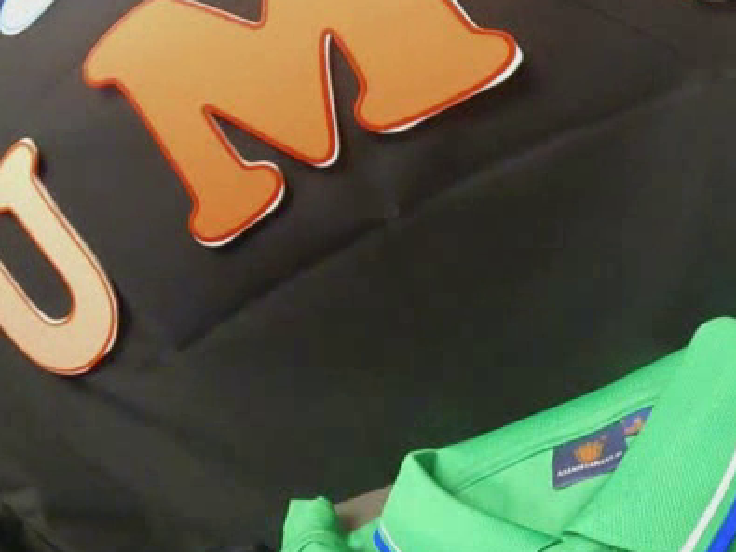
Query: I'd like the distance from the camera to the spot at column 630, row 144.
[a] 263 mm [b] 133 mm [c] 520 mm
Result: [c] 520 mm
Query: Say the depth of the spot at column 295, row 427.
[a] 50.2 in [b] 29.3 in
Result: [b] 29.3 in
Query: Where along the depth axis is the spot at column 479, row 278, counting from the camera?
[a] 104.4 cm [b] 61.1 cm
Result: [b] 61.1 cm
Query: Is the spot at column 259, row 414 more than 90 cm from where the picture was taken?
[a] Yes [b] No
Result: [b] No
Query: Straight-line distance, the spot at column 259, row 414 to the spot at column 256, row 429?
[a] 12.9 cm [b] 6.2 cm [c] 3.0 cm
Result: [c] 3.0 cm
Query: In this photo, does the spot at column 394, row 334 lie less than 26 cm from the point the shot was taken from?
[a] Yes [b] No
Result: [b] No
